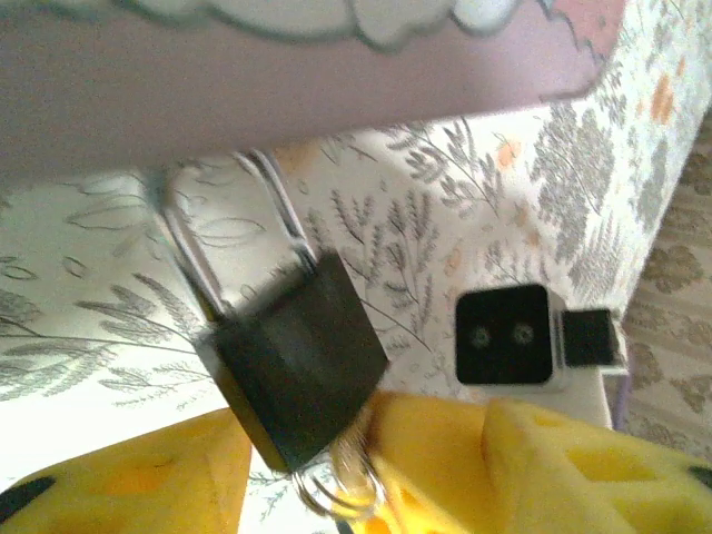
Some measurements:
Q1. Is the fern-print cloth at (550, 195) still farther away than 410 mm along the line the tool tip is pointing?
A1. no

Q2. Tell me the sideways offset of the padlock at (295, 358) relative to the end effector.
A2. left: 13 mm

Q3. Relative to where the hand is now, is the fern-print cloth left or right?
A3. right

Q4. In the end effector's frame, what's the up/down move from the current aim to the padlock at (295, 358)?
A4. up: 24 mm

